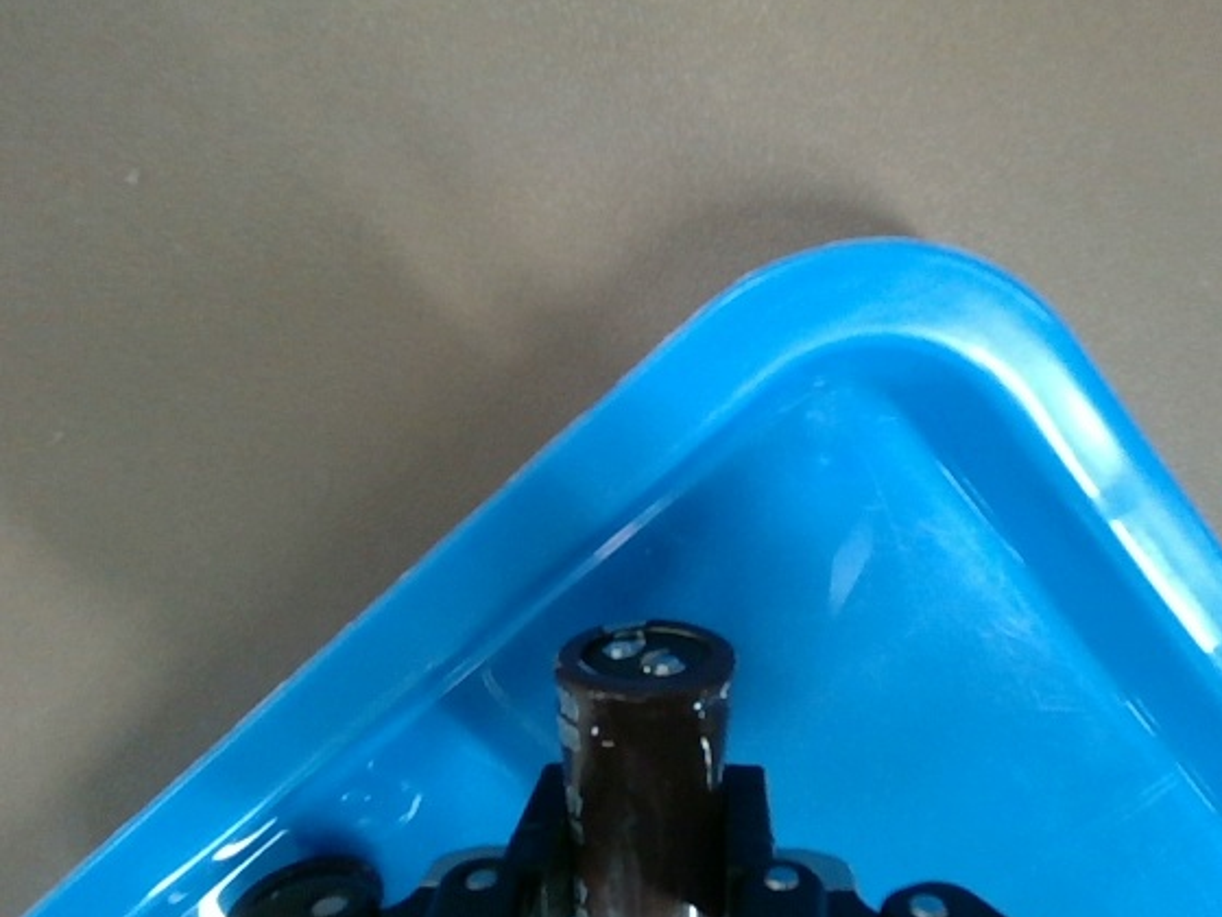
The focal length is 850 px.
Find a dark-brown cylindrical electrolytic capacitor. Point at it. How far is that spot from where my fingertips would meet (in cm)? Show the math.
Where the fingertips would meet: at (652, 844), depth ~ 16.4 cm
Dark-brown cylindrical electrolytic capacitor: at (642, 688), depth ~ 12.6 cm
Ahead = object depth - fingertip depth = 12.6 - 16.4 = -3.8 cm
Right of the fingertips ~ 0.1 cm
Down from the fingertips ~ -3.8 cm
Total distance = sqrt(ahead**2 + right**2 + down**2) = sqrt((-3.8)**2 + 0.1**2 + (-3.8)**2) = 5.4 cm
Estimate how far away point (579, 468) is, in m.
0.118
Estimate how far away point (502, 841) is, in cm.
17.5
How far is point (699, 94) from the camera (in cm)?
13.5
